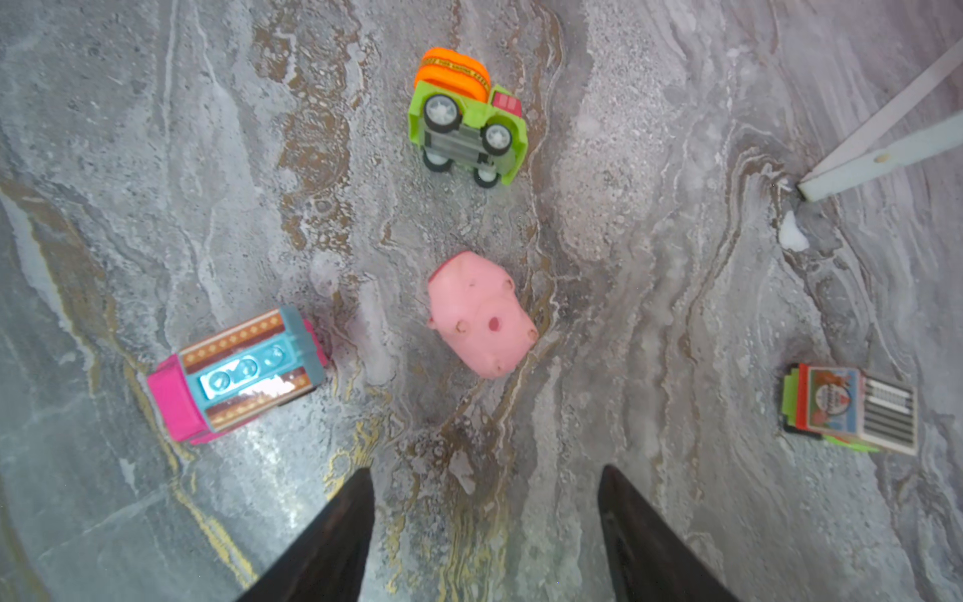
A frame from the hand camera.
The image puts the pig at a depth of 4.6 inches.
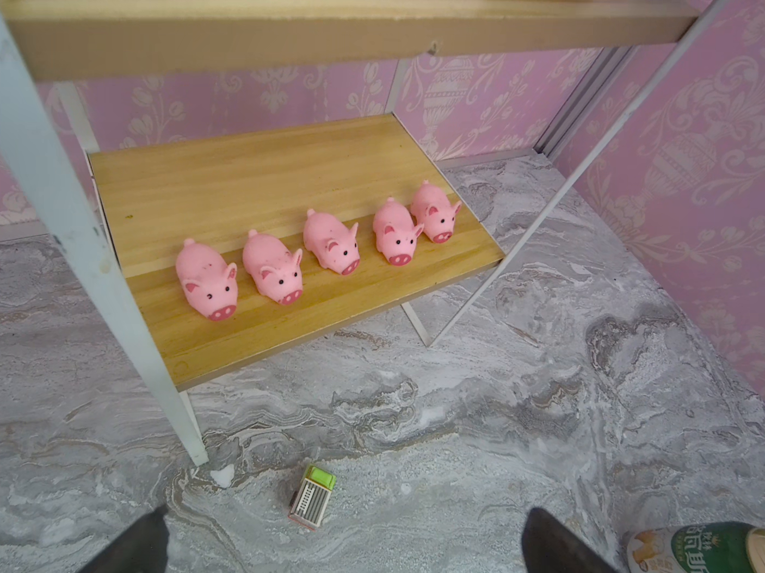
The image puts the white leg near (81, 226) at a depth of 4.0 inches.
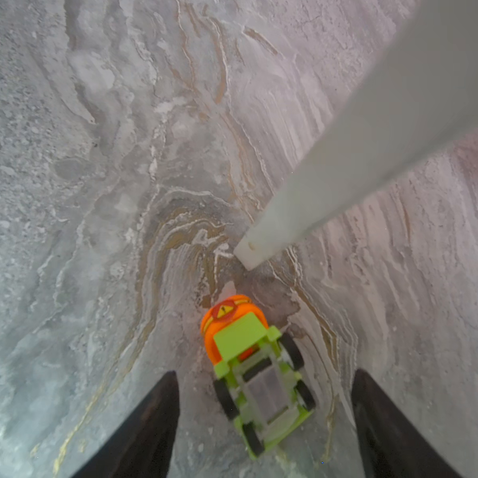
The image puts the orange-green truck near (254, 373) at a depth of 3.6 inches.
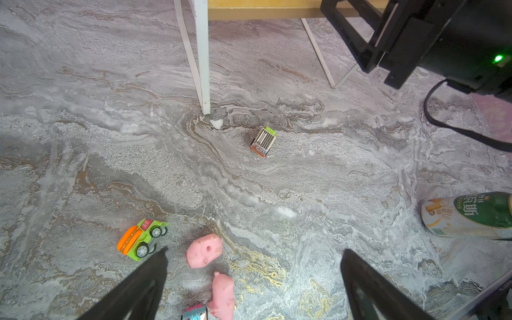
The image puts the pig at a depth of 8.8 inches.
